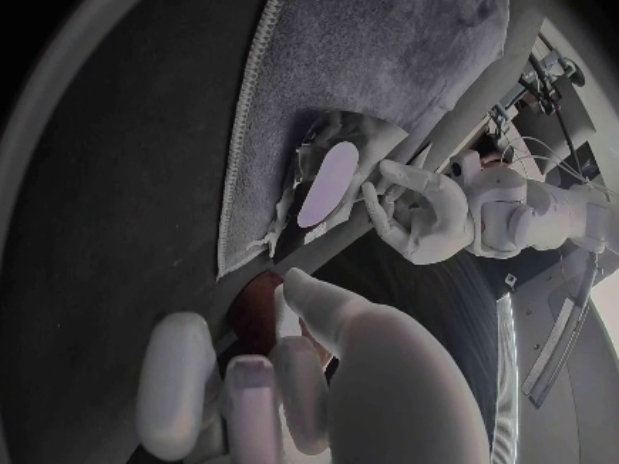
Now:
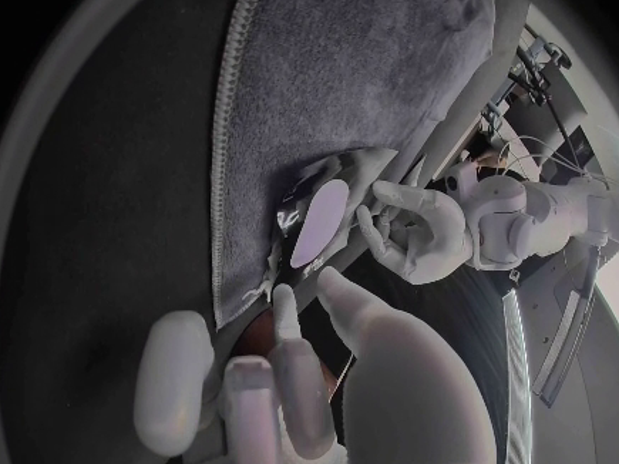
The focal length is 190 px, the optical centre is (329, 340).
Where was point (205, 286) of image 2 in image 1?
[213, 223]
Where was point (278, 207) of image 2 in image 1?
[292, 155]
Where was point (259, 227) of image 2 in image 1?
[272, 172]
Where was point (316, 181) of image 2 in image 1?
[330, 137]
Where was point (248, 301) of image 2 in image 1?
[251, 252]
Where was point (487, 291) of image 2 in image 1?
[482, 291]
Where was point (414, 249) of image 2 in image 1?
[417, 230]
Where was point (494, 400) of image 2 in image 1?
[482, 398]
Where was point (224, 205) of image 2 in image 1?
[243, 139]
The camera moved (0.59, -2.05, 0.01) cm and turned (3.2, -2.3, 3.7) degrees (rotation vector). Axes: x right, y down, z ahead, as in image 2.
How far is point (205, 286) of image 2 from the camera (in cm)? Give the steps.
Match in image 1: (213, 223)
Lens distortion: too large to triangulate
Depth by eye ≈ 10.1 cm
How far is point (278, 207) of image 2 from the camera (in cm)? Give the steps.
Match in image 1: (292, 155)
Lens distortion: too large to triangulate
Depth by eye ≈ 10.5 cm
